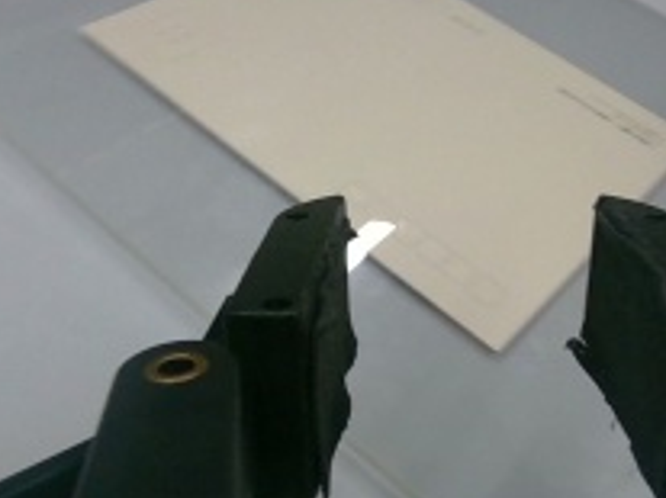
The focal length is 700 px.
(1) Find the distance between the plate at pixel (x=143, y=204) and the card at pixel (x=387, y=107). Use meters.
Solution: 0.093 m
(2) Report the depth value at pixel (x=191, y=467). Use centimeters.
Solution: 6.3 cm
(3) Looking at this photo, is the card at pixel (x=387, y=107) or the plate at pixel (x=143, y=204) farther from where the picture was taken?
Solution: the card
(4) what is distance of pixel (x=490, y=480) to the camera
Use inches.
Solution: 6.5 in
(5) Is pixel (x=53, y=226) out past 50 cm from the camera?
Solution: no
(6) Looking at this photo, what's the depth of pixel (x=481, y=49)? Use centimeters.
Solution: 28.5 cm
